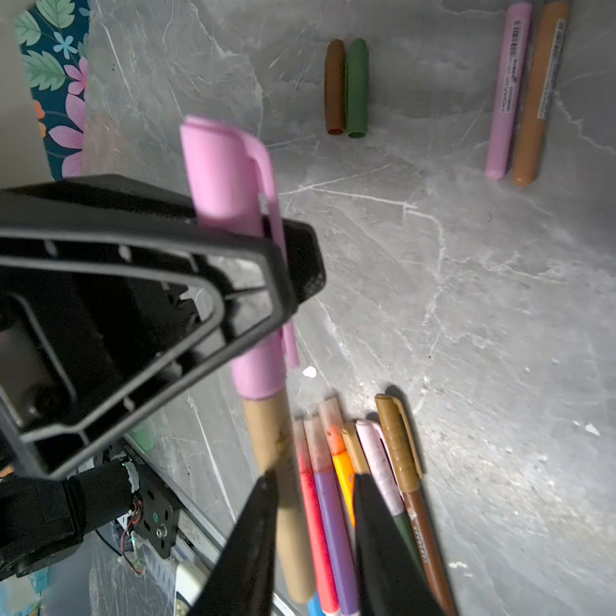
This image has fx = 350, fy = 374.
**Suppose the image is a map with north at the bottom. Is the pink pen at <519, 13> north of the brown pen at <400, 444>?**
no

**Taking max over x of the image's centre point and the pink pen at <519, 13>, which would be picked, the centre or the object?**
the object

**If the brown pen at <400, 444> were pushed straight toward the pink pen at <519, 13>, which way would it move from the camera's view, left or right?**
right

